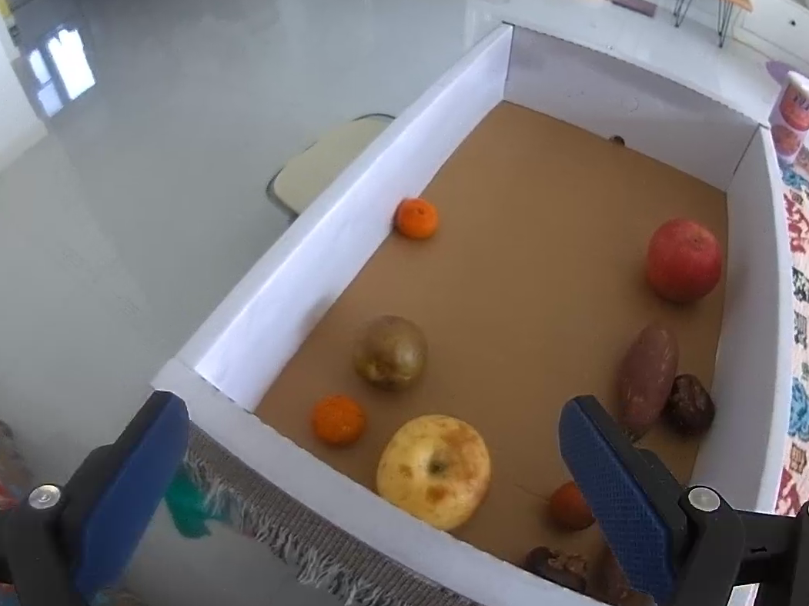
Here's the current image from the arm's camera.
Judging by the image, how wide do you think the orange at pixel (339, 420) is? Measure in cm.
3.3 centimetres
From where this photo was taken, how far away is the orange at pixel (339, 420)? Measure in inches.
10.8 inches
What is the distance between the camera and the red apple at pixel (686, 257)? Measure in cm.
29.9 centimetres
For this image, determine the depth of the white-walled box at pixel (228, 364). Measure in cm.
24.7 centimetres
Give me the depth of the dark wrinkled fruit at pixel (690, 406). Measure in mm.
255 millimetres
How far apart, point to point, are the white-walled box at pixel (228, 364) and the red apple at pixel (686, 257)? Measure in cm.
32.2 centimetres
